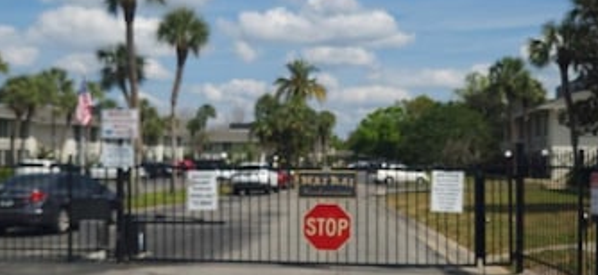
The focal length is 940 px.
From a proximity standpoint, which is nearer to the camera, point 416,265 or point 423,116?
point 416,265

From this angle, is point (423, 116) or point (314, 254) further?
point (423, 116)

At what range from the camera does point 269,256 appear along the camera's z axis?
1707cm

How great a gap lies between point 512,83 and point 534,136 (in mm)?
5429

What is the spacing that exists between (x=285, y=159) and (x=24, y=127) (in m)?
24.4

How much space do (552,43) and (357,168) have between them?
46191 millimetres

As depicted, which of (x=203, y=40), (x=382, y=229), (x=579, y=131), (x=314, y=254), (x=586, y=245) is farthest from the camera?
(x=203, y=40)

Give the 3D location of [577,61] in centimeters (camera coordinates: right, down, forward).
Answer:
(870, -237, 2935)

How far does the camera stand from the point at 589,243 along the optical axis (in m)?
14.9

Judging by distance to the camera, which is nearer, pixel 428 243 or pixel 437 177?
pixel 437 177

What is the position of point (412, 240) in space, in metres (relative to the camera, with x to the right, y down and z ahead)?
(2.66, 2.41, 21.80)

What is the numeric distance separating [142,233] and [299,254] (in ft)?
11.0

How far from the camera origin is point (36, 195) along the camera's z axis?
20931 millimetres

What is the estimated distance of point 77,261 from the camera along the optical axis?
16.0 meters

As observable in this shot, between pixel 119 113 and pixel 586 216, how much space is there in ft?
38.7

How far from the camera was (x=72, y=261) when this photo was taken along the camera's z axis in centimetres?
1593

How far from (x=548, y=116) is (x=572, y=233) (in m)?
53.6

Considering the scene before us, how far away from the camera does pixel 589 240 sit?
13938 mm

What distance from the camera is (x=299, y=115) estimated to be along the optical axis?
63375 mm

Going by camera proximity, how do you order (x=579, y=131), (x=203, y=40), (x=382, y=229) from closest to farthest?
(x=382, y=229)
(x=579, y=131)
(x=203, y=40)

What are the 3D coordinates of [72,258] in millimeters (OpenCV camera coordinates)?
(-3913, 2089, 16115)

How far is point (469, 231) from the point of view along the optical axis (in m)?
22.3

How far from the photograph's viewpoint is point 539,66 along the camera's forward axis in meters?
58.7
